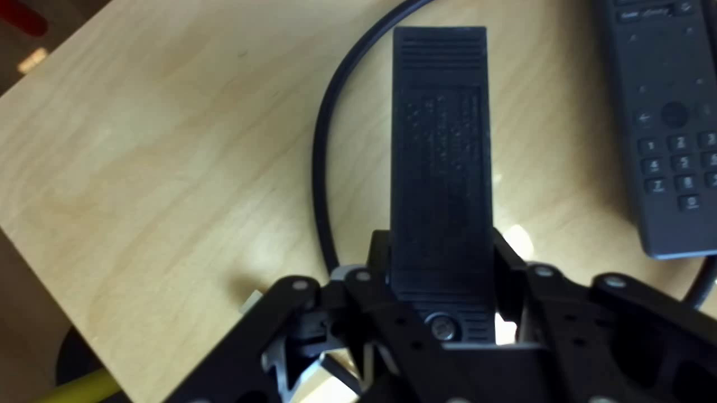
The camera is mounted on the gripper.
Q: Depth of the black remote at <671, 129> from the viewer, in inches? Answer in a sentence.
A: The distance from the camera to the black remote at <671, 129> is 7.6 inches.
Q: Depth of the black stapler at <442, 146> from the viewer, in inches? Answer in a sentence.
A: The distance from the camera to the black stapler at <442, 146> is 5.9 inches.
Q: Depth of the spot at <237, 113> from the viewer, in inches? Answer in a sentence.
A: The distance from the camera to the spot at <237, 113> is 9.3 inches.
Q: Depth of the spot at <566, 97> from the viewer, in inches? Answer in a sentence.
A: The distance from the camera to the spot at <566, 97> is 8.8 inches.
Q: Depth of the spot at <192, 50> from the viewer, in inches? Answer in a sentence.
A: The distance from the camera to the spot at <192, 50> is 9.5 inches.
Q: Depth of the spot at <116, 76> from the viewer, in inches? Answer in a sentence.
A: The distance from the camera to the spot at <116, 76> is 9.6 inches.
